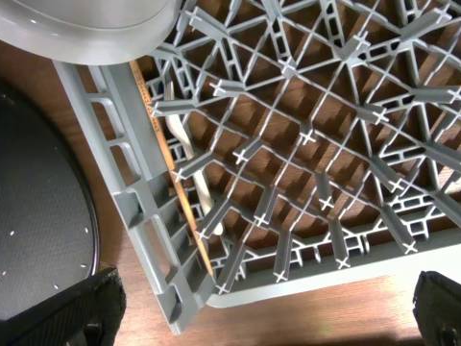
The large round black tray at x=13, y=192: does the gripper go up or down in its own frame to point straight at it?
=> down
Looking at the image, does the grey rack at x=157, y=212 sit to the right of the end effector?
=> no
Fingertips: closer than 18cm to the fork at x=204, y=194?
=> no
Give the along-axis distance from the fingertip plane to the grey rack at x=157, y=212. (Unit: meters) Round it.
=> 0.18m
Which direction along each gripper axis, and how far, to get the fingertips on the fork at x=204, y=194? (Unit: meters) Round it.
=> left 0.07m, then down 0.08m, then forward 0.21m
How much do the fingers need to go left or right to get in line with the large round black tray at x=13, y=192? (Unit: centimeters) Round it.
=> left 32cm
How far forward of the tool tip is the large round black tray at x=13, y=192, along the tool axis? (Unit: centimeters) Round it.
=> 26cm
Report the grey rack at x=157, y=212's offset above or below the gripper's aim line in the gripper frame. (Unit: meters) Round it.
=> down 0.08m
